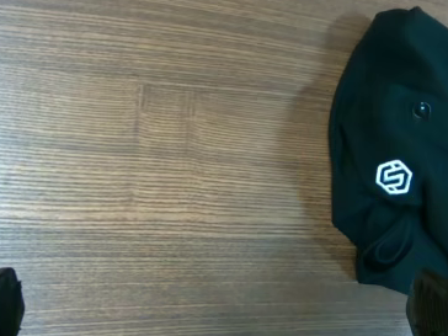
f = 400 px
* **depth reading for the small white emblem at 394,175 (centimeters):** 27.3
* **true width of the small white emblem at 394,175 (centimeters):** 2.3
